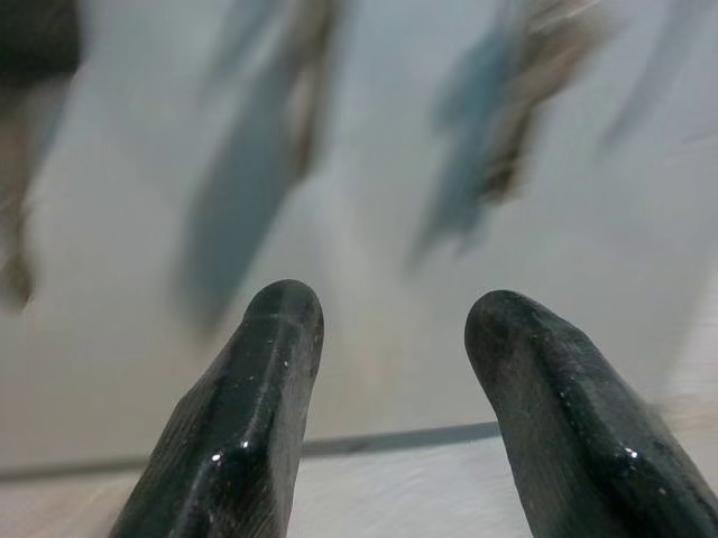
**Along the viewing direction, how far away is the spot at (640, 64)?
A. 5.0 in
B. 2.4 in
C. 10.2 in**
A

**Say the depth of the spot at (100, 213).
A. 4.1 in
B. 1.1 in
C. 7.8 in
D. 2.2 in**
A

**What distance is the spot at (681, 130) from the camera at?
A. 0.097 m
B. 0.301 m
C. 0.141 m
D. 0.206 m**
C

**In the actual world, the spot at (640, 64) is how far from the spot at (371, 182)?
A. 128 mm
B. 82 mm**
B

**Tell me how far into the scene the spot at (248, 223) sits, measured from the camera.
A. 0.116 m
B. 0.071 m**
A

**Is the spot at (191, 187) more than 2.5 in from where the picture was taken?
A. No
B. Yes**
B

